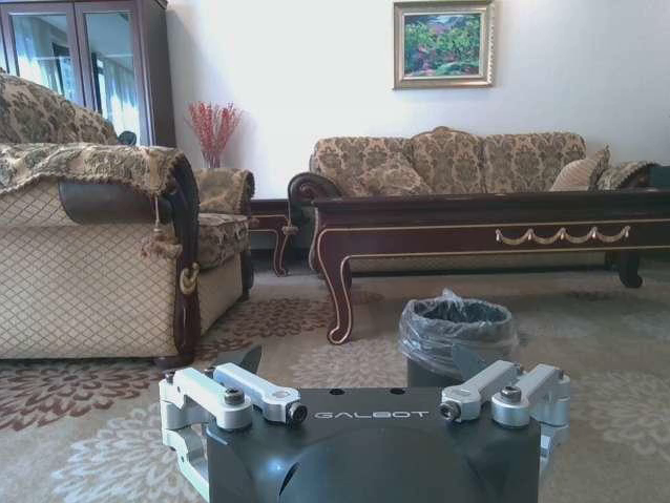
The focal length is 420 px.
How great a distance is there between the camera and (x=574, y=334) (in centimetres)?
147.6

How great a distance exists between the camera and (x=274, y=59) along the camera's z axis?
3.34m

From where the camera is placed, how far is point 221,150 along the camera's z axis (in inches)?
129.94

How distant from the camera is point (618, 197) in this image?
1314 millimetres

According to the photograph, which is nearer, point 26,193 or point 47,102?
point 26,193

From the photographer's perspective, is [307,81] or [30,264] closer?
[30,264]

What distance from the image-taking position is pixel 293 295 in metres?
2.20

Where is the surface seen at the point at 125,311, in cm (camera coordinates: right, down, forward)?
(-62.4, 17.9, 122.7)

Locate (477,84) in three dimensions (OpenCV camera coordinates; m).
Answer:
(1.144, -1.342, 3.327)

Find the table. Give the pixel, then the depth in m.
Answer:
(493, 226), 1.398 m

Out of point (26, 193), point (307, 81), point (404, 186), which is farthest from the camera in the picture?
point (307, 81)

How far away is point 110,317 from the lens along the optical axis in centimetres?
122.6

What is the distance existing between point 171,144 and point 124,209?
7.799 ft

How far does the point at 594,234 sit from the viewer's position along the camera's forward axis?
1399mm

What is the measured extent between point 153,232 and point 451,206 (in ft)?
3.00

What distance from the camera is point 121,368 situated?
1.29m

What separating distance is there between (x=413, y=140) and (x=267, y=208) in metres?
1.30

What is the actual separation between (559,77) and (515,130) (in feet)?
1.75
